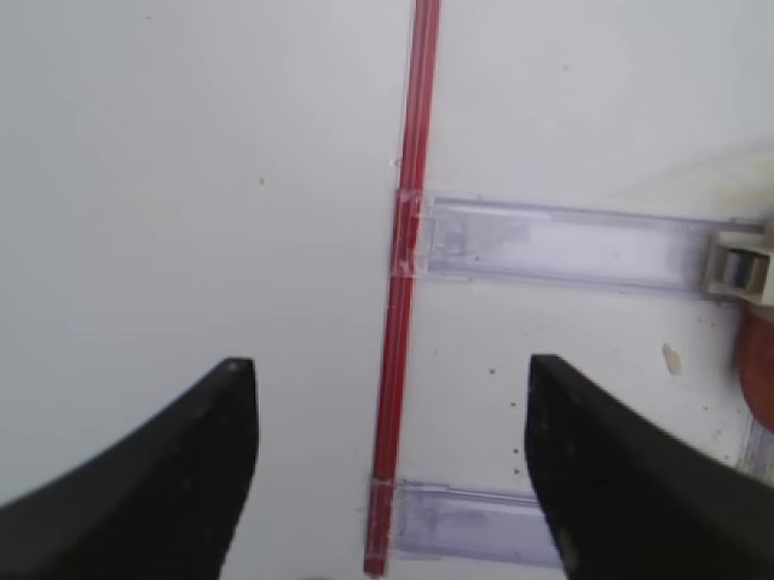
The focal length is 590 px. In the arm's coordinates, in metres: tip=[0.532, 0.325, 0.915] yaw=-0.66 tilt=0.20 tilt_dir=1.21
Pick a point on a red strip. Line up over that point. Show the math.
Red strip: at (405, 291)
Where the gripper would land: (407, 267)
Error right in the picture: about -0.001 m
Error up in the picture: about -0.012 m
Picture right, in the arm's axes = (cos(yaw), sin(yaw)) = (cos(-0.66), sin(-0.66)) = (0.790, -0.613)
Picture up, in the arm's axes = (-sin(yaw), cos(yaw)) = (0.613, 0.790)
Move = error right * picture right + error up * picture up = -0.001 * (0.790, -0.613) + (-0.012) * (0.613, 0.790) = (-0.008, -0.009) m
Target = tip + move = (0.532, 0.325) + (-0.008, -0.009) = (0.524, 0.316) m
Distance to move = sqrt((-0.008)^2 + (-0.009)^2) = 0.012 m
Already lined up (within 0.02 m)? 0.012 < 0.02, so yes
